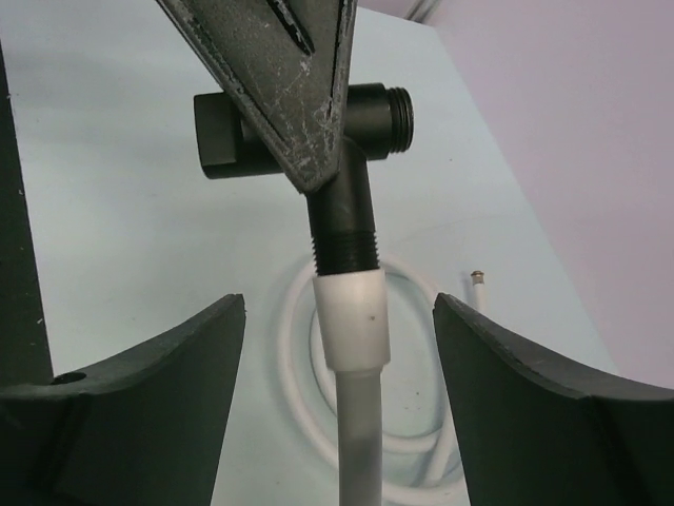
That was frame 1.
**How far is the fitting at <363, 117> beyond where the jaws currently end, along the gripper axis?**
About 2.8 cm

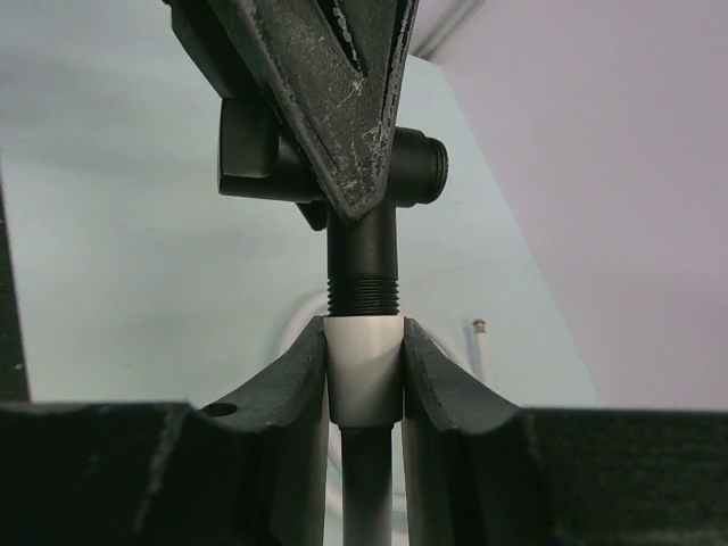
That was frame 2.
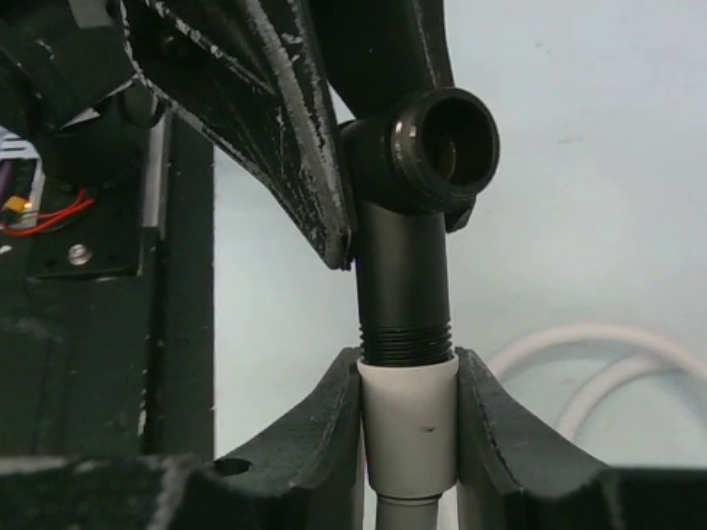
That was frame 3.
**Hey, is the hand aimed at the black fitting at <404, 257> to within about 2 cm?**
No

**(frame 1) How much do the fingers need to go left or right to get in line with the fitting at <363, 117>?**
Right by 0.8 cm

